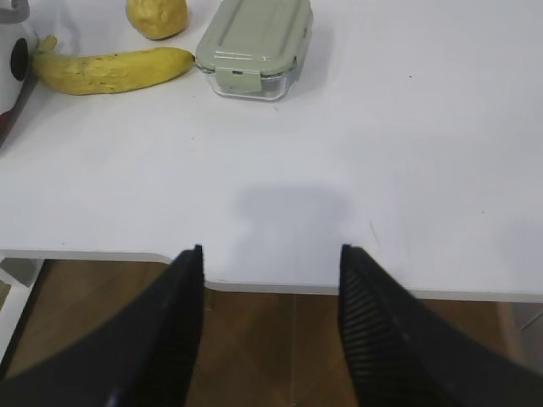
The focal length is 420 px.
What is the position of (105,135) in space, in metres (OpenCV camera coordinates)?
(-0.175, -0.055, 0.438)

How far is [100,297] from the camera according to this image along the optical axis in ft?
3.943

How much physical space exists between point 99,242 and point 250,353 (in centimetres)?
82.7

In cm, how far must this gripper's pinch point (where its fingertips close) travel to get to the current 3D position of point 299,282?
21.3

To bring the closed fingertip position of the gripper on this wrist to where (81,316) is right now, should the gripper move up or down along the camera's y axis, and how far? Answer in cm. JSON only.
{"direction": "down", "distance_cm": 33.3}

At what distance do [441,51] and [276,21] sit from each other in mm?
196

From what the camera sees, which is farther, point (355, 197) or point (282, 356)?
point (282, 356)

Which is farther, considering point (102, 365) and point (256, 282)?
point (256, 282)

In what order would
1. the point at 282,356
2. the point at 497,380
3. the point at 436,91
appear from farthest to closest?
the point at 282,356 > the point at 436,91 > the point at 497,380

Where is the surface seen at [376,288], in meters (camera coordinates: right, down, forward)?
(0.023, 0.022, 0.092)

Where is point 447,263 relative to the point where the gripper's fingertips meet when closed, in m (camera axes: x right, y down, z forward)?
(0.138, 0.034, 0.208)

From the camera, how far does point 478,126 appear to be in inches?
16.20

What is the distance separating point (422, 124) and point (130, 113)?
0.308m

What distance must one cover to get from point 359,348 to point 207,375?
3.525 ft

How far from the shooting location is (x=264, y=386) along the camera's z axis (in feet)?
3.416

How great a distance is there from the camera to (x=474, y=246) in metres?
0.337

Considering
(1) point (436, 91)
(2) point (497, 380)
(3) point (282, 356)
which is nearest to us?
(2) point (497, 380)

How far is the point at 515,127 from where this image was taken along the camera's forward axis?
1.337ft

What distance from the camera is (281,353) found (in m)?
1.084

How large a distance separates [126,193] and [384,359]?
0.350 m

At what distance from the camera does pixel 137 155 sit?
0.418 m

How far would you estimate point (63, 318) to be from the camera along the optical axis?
3.837ft

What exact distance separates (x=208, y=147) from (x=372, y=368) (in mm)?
349

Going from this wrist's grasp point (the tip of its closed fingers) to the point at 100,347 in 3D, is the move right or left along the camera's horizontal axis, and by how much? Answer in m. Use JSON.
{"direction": "left", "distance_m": 0.029}

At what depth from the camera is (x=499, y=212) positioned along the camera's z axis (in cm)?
35.4

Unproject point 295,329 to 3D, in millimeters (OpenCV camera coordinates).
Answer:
(59, 379, 1118)
